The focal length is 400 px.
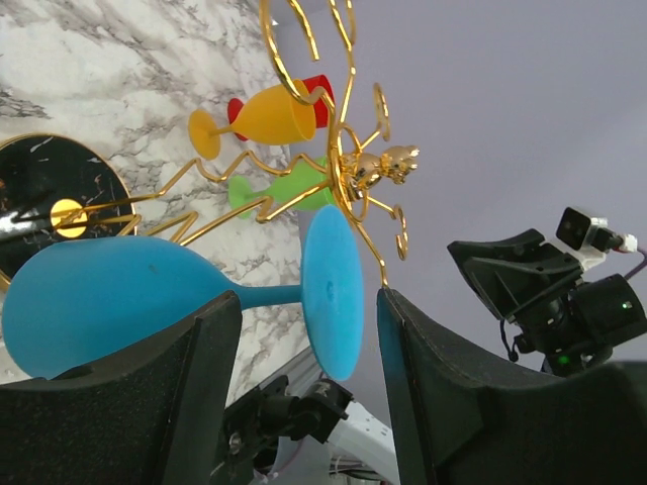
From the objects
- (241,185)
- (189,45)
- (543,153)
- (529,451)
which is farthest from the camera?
(543,153)

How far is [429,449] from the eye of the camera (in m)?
0.079

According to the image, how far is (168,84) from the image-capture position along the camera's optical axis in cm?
53.4

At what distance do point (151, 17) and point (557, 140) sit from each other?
706 mm

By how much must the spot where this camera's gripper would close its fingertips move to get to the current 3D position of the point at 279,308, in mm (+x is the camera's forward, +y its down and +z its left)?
(616, 99, 85)

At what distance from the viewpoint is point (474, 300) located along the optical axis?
2.659 ft

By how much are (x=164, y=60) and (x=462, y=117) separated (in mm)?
562

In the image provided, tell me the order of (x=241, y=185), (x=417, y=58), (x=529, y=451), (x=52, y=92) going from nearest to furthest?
(x=529, y=451) → (x=52, y=92) → (x=241, y=185) → (x=417, y=58)

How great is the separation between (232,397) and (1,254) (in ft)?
1.244

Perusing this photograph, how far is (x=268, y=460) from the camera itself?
67.1cm

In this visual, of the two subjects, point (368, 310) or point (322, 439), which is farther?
point (368, 310)

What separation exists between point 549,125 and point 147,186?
0.705m

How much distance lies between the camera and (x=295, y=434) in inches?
23.77

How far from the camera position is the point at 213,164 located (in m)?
0.613

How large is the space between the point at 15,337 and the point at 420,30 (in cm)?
86.9

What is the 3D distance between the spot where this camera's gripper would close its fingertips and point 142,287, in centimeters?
8.7

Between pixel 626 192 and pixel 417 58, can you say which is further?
pixel 417 58

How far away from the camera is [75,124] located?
1.303 ft

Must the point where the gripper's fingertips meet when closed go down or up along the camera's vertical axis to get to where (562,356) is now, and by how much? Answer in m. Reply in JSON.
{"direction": "down", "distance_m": 0.108}

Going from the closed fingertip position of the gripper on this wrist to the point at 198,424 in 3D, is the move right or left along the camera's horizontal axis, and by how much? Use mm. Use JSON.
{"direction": "left", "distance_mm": 25}

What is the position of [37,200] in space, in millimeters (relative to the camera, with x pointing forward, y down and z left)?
(334, -40, 247)

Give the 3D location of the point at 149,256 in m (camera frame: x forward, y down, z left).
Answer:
(0.195, 0.004, 0.088)

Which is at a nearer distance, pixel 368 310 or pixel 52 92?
pixel 52 92

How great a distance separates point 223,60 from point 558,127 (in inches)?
24.35

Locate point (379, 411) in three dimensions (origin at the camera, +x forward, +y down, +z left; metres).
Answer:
(0.909, 0.377, -0.120)

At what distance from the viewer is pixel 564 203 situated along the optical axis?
2.420 ft

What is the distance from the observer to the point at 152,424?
7.3 centimetres
